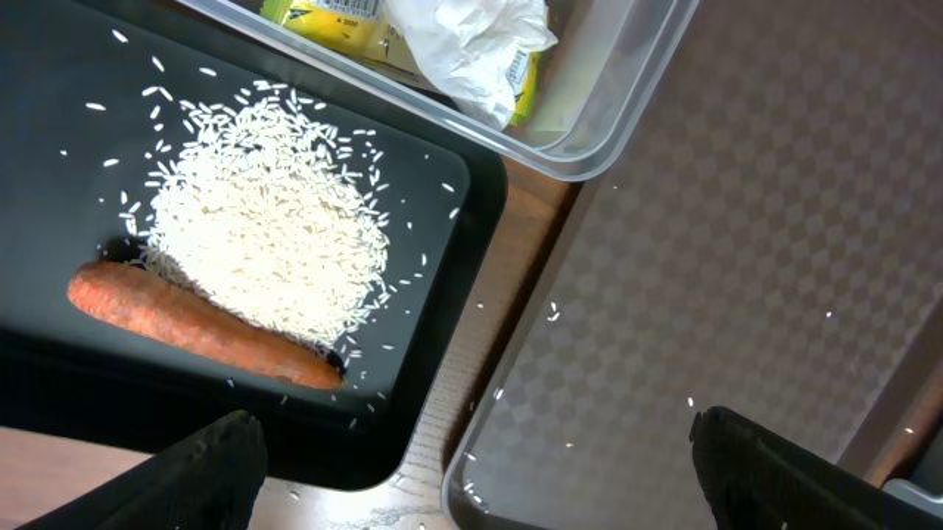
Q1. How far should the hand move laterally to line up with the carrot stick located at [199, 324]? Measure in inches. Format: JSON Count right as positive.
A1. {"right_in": -5.1}

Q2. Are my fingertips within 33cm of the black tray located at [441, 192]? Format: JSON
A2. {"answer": true}

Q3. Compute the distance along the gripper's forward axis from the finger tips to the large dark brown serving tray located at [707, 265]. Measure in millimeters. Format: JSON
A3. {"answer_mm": 190}

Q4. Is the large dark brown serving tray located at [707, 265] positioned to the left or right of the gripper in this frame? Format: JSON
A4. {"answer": "right"}

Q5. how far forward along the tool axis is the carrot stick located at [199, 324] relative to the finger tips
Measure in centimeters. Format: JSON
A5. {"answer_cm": 11.7}

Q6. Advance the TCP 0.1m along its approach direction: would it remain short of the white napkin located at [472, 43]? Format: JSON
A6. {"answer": true}

